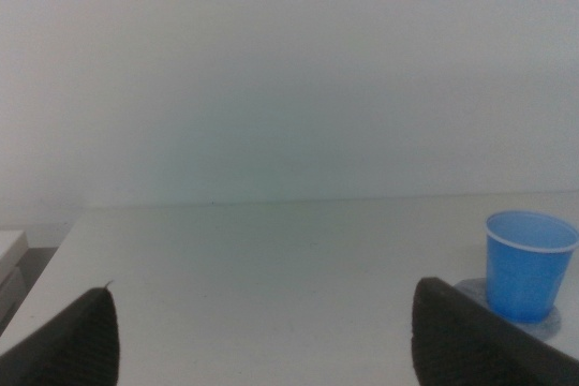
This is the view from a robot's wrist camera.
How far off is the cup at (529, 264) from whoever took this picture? roughly 0.386 m
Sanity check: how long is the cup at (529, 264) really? roughly 0.093 m
